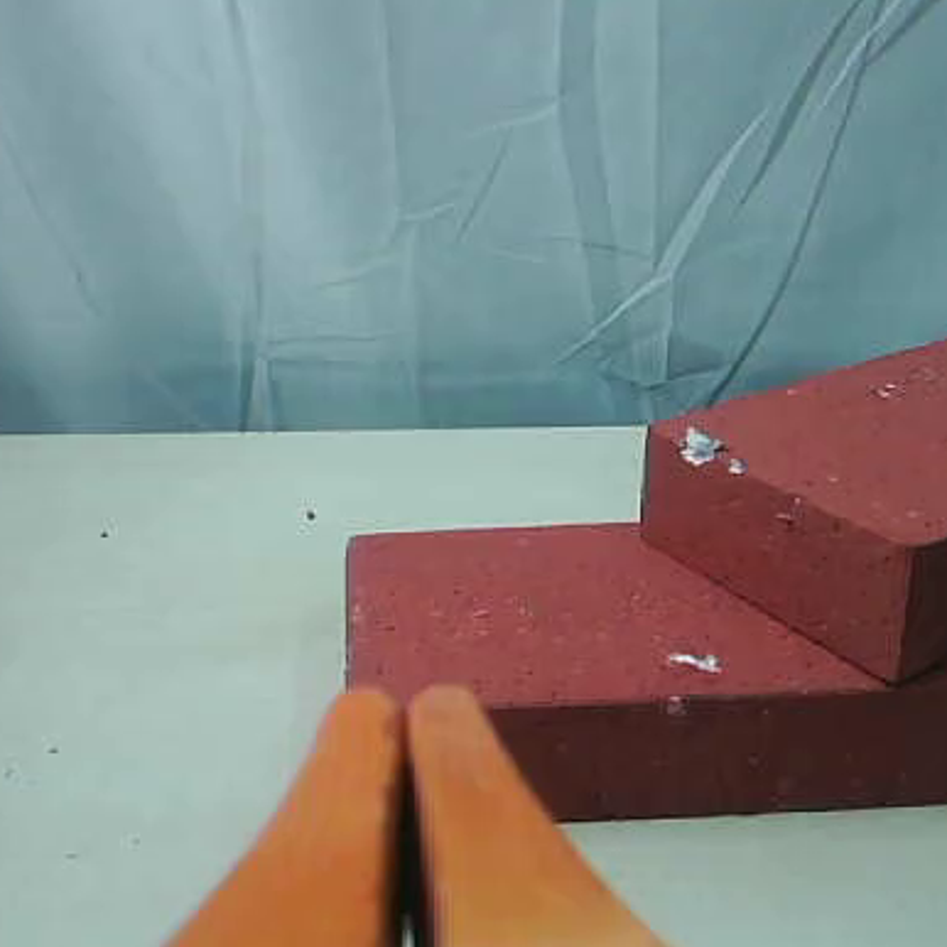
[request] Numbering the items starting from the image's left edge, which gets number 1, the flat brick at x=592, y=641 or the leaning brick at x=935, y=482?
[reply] the flat brick
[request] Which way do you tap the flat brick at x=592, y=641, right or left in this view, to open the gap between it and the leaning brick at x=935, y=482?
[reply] left
